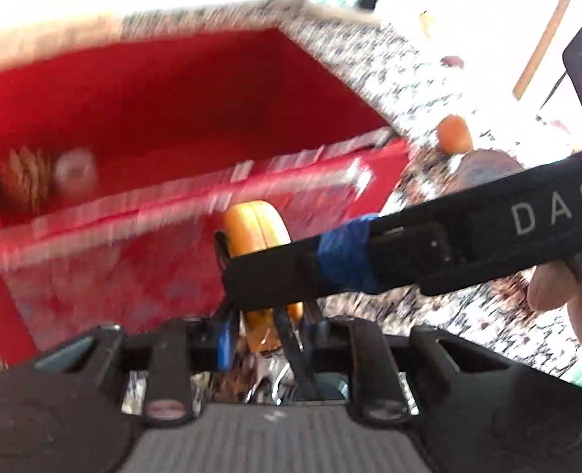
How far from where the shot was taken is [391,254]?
87 mm

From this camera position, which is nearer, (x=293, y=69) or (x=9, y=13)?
(x=293, y=69)

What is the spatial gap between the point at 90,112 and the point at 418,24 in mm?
825

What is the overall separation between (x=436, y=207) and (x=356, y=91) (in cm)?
19.3

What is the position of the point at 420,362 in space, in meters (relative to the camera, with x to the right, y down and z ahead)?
(0.031, 0.030, 0.082)

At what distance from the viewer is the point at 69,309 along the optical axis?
0.17 meters

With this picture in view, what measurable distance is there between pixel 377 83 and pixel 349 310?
1.252 ft

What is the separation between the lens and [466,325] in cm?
30.0

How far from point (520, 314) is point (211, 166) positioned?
33.7 cm

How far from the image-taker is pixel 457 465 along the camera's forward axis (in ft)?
0.15

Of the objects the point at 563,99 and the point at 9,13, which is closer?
the point at 9,13

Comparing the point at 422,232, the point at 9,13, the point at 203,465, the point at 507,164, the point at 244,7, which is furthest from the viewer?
the point at 244,7

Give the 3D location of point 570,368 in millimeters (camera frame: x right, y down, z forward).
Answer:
(280, 138, 281)

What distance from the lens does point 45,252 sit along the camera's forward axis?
0.14 meters

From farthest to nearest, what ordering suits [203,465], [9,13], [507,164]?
[9,13]
[507,164]
[203,465]

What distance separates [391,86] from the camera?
52.5 centimetres

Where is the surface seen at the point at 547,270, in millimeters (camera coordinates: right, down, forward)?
(84, 13, 102)

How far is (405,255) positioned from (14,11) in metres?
0.71

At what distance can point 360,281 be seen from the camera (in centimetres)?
9.4

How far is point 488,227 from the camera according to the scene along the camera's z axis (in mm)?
72

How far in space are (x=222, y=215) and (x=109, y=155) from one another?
21.6 centimetres

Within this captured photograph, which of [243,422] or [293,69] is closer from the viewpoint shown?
[243,422]

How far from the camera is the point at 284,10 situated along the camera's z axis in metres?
0.65
